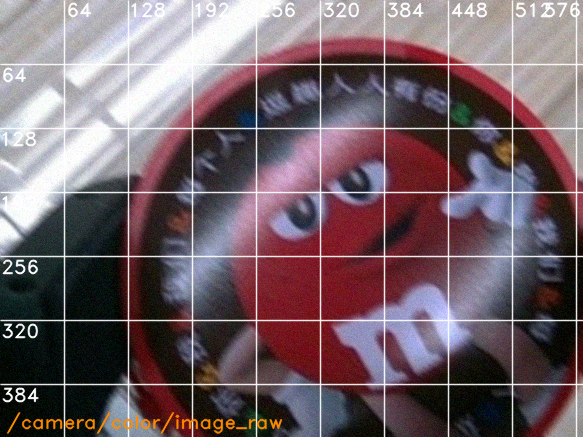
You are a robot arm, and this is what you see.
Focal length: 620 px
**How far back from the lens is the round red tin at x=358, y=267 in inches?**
3.0 inches.

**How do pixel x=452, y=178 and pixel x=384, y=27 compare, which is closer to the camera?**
Pixel x=452, y=178.

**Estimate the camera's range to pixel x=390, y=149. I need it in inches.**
3.1 inches.

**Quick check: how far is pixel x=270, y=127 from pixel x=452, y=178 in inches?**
1.0 inches.

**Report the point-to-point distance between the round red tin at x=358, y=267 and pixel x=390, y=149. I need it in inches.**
0.6 inches.

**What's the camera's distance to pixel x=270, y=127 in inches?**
3.1 inches.

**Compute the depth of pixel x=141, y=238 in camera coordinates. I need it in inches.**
3.2 inches.

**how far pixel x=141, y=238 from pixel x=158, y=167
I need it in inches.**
0.4 inches.

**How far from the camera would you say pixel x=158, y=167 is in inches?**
3.2 inches.

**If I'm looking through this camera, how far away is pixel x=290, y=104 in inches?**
3.1 inches.

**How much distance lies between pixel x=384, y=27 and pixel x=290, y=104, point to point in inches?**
4.1 inches.

